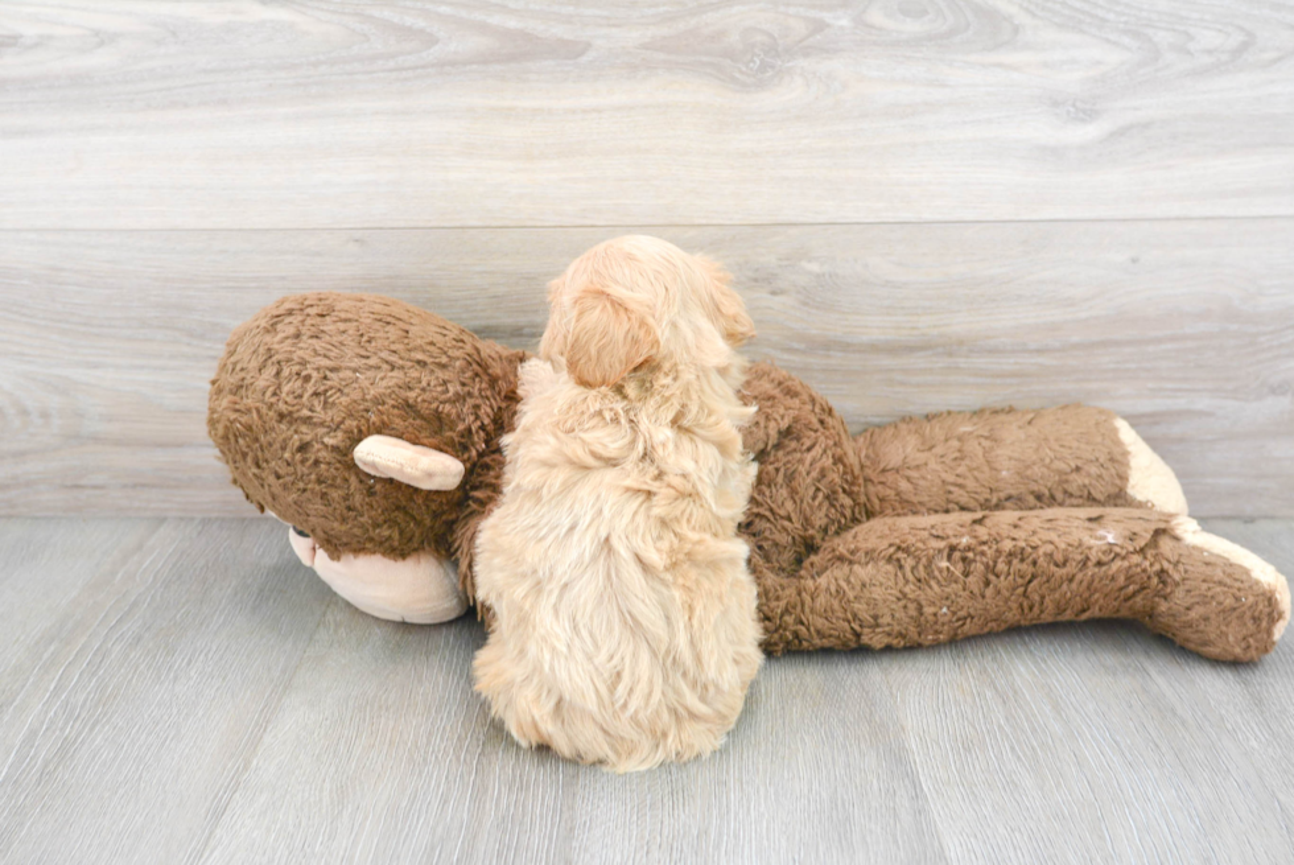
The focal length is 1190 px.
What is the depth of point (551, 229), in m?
0.728
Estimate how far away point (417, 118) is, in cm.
70.8
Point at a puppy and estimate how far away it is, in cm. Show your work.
Pixel: (623, 518)
Edges: (604, 763), (647, 237)
Size in pixels = sqrt((647 - 604)^2 + (763 - 237)^2) = 528 px
Physical size: about 25.0 cm
Depth = focal length * physical size / size in pixels = 1190 * 25.0 / 528 = 56.3 cm
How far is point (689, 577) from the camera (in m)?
0.563
